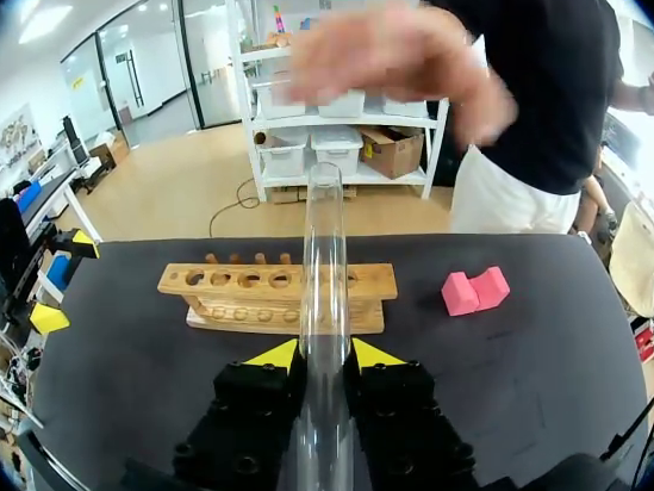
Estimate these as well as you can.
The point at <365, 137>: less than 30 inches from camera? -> no
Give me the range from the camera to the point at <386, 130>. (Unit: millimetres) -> 1462 millimetres
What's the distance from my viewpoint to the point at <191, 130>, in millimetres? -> 2952 millimetres
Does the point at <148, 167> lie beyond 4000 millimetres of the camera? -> no
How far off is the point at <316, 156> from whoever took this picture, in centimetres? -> 159.2 centimetres
